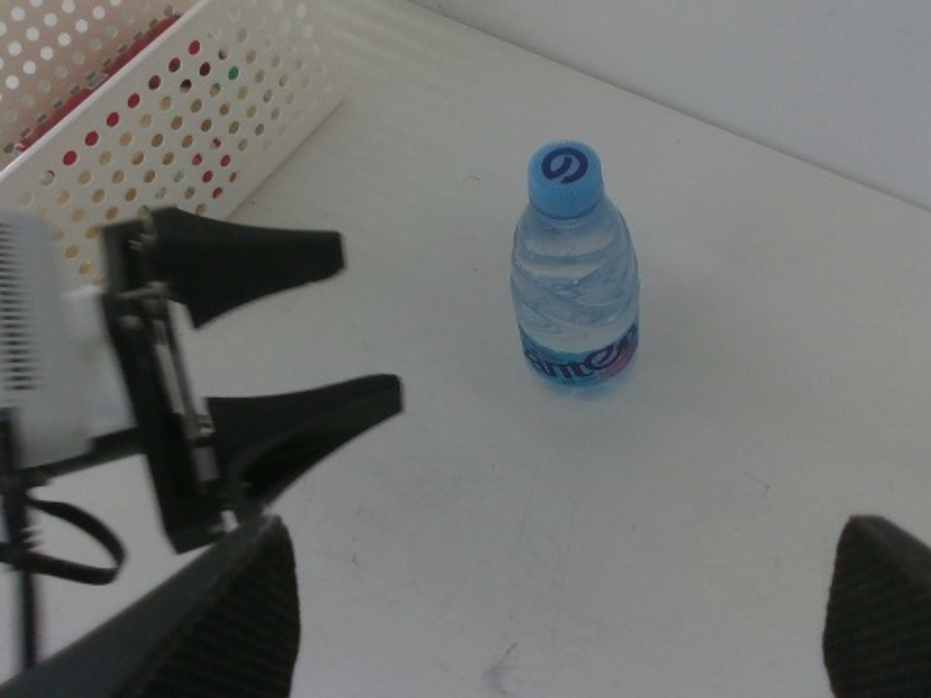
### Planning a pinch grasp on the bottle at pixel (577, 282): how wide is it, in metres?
roughly 0.061 m

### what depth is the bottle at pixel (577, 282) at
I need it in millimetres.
407 mm, roughly.

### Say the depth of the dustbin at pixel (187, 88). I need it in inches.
It's 19.9 in away.

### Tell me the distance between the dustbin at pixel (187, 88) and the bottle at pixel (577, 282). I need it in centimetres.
Close to 26.4 cm.

